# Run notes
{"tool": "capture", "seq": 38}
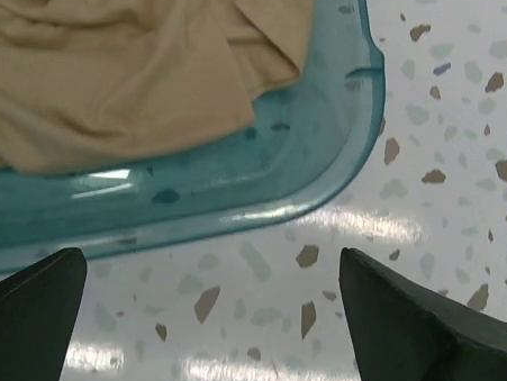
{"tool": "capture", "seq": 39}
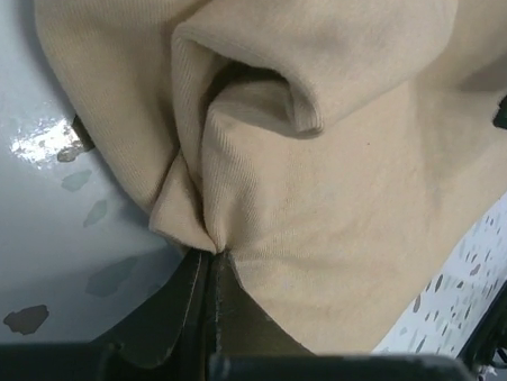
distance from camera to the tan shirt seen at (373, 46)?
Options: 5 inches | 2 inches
5 inches
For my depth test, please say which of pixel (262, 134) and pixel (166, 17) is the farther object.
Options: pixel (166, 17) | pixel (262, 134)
pixel (262, 134)
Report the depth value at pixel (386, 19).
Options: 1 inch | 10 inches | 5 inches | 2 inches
5 inches
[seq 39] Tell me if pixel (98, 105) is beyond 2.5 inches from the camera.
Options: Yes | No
Yes
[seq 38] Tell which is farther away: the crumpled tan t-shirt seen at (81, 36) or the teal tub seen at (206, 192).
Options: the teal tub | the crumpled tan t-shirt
the teal tub
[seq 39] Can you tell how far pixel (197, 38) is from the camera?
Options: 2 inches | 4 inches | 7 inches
4 inches
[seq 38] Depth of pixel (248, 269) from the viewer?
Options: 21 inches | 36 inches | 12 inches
12 inches
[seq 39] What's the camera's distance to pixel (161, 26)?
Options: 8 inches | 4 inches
4 inches
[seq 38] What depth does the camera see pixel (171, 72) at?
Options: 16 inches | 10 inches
10 inches
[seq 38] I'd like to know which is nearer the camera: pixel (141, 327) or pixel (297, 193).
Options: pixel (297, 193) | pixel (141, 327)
pixel (297, 193)
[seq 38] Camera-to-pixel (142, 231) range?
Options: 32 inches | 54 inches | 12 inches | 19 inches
12 inches
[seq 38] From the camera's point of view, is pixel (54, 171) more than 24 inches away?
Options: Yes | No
No
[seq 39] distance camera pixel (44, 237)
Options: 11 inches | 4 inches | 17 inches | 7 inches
4 inches
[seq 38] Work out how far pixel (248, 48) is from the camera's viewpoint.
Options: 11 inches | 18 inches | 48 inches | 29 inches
11 inches
